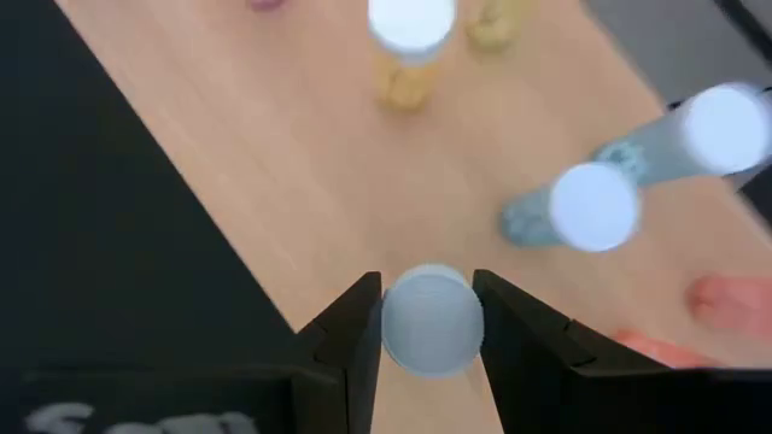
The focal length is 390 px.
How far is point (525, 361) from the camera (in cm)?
7.2
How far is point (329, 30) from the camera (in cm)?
18.4
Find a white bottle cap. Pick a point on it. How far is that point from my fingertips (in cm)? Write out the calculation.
Where the fingertips would meet: at (425, 286), depth ≈ 10.9 cm
White bottle cap: at (727, 118), depth ≈ 11.8 cm
Forward = object depth - fingertip depth = 11.8 - 10.9 = 0.9 cm
Right of the fingertips ≈ 9.4 cm
Down from the fingertips ≈ -4.9 cm
Straight-line distance = √(forward² + right² + down²) = √(0.9² + 9.4² + (-4.9)²) = 10.6 cm
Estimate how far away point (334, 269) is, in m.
0.18
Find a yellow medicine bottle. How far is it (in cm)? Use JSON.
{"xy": [411, 23], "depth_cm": 12.0}
